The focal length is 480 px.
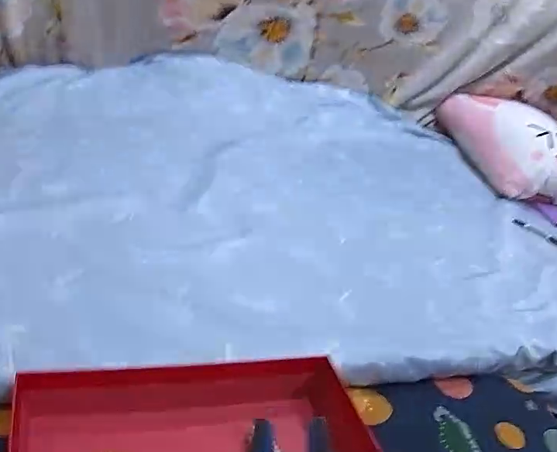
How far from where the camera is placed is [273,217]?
58.3cm

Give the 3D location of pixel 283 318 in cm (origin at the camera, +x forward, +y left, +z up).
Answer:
(41.7, -0.4, -8.2)

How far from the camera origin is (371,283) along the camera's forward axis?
50.6 centimetres

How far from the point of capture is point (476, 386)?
1.453 ft

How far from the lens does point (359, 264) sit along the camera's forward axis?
1.751 feet

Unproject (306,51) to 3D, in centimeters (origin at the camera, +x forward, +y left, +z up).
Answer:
(106.0, -6.2, 41.0)

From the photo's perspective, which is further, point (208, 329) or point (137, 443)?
point (208, 329)

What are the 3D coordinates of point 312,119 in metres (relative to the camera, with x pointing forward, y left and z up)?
(0.969, -0.069, 0.222)

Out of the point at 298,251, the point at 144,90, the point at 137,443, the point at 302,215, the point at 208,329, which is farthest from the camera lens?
the point at 144,90

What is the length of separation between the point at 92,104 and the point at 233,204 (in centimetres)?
40.5

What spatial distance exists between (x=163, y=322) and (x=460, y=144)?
93.8 cm

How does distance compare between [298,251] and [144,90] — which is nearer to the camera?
[298,251]

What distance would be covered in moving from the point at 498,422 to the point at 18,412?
0.423 meters

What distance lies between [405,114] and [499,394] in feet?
2.818

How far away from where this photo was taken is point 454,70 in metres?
1.098

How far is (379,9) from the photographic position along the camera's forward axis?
101.0 cm

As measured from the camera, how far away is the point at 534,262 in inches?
27.11

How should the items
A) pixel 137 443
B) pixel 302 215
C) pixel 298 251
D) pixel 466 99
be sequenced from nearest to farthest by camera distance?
pixel 137 443 < pixel 298 251 < pixel 302 215 < pixel 466 99

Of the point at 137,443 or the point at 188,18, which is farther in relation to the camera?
the point at 188,18

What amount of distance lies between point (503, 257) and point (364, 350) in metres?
0.384

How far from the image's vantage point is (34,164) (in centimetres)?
57.0

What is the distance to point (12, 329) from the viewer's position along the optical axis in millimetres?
328

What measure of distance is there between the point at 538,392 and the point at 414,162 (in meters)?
0.556
